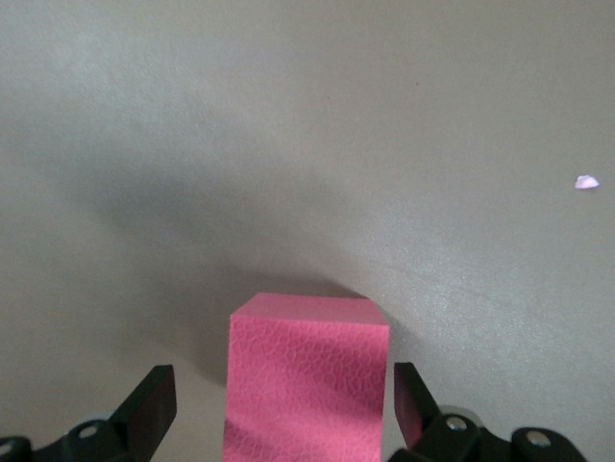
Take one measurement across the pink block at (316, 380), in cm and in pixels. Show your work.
Physical size ≈ 5.7 cm
Edge pixels: (228, 376), (383, 384)
Apparent size = √((383 − 228)² + (384 − 376)²) = 155 px
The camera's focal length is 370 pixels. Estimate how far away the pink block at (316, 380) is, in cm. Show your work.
Depth = focal length × physical size ÷ apparent size = 370 × 5.7 ÷ 155 = 13.6 cm
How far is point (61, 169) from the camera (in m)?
0.200
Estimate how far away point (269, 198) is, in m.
0.195
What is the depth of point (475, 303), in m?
0.190
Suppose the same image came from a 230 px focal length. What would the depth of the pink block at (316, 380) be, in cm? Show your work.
Depth = focal length × physical size ÷ apparent size = 230 × 5.7 ÷ 155 = 8.5 cm
